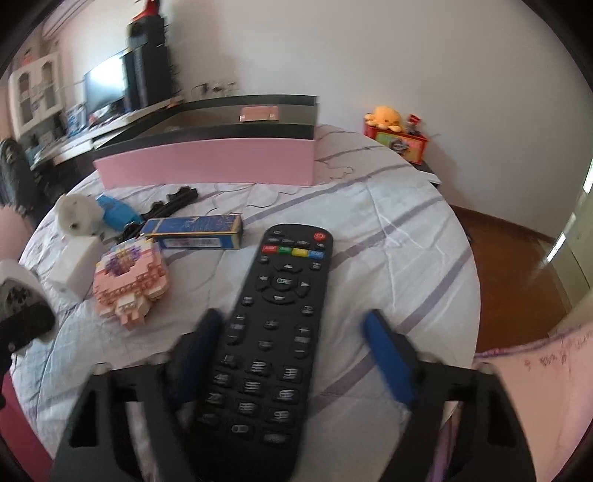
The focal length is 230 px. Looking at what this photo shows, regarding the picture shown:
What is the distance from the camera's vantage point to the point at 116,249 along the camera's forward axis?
0.12m

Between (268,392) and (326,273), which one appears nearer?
(268,392)

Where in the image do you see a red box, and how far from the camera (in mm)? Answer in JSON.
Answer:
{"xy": [400, 143], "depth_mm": 986}

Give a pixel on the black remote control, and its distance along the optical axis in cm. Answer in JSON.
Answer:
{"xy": [271, 334], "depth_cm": 9.5}

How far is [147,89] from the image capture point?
76.3 cm

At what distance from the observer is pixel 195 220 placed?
0.15 meters

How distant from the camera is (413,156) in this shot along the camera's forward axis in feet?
3.35

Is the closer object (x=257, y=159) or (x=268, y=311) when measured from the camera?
(x=268, y=311)

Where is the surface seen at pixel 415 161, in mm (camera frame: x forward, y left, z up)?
(1038, -667, 502)

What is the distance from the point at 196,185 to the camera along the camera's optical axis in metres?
0.21

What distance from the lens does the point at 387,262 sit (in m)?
0.14

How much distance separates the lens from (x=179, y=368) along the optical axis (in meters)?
0.06

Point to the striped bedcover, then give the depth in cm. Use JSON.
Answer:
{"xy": [389, 223], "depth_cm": 16.7}

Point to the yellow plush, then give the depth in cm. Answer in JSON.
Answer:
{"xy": [384, 117], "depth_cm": 92.1}

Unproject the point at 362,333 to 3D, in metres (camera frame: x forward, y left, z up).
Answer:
(0.106, -0.035, -0.040)

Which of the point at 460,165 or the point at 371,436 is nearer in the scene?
the point at 371,436

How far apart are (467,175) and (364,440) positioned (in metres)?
1.78

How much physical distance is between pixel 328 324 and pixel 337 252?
52 millimetres

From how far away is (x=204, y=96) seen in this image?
3.508 feet

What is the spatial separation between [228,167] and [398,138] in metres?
1.10
